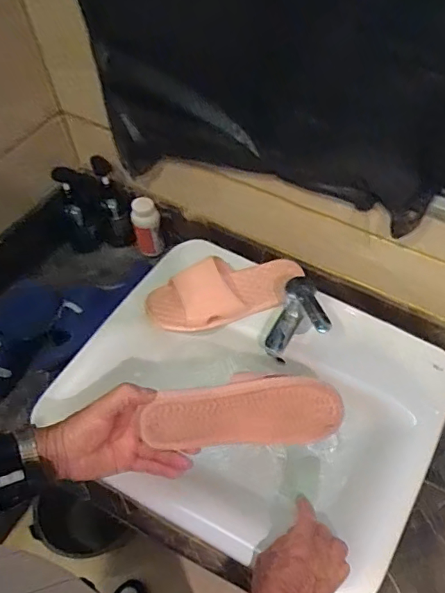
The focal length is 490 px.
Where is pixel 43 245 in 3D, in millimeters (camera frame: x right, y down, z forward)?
(-335, -89, 996)

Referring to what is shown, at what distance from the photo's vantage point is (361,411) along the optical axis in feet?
2.402

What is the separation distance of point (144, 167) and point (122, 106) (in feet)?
0.356

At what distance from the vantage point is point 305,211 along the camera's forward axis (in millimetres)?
792

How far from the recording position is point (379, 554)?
586mm

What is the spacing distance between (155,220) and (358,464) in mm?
576

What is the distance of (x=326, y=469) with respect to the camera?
27.60 inches

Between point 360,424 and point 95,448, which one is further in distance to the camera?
point 360,424

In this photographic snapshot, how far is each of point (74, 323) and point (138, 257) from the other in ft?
0.817

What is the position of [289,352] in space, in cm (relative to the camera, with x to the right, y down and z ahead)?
(10.8, 9.2, 77.5)

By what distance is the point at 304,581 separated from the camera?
20.48 inches

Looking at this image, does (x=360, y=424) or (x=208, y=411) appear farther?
(x=360, y=424)

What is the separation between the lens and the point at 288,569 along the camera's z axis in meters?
0.521

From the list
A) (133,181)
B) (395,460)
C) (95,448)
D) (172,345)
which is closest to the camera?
(95,448)

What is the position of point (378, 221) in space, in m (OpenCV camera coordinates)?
(0.233, -0.109, 0.730)

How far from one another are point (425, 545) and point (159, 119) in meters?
0.756

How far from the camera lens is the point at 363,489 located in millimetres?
660

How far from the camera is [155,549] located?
1401mm

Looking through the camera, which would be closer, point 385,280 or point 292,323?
point 292,323

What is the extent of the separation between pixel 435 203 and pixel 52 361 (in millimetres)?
618

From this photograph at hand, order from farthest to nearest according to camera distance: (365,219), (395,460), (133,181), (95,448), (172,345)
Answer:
1. (133,181)
2. (172,345)
3. (365,219)
4. (395,460)
5. (95,448)

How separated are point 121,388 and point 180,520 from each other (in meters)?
0.230

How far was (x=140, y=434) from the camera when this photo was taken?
0.583 meters
